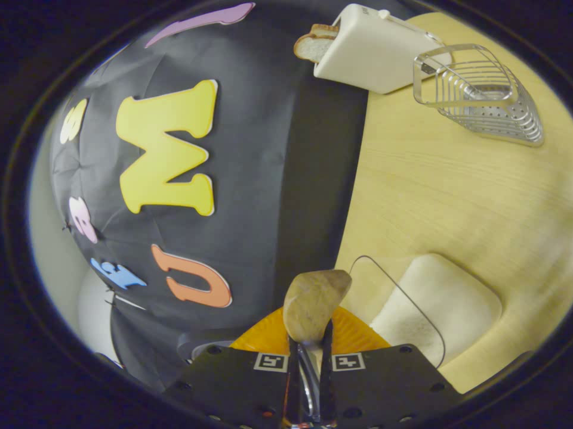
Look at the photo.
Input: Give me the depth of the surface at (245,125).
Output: 37 centimeters
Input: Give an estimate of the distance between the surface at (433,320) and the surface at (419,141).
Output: 32 centimeters
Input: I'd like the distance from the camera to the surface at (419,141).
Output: 26 centimeters
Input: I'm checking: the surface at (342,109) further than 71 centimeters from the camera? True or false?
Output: false
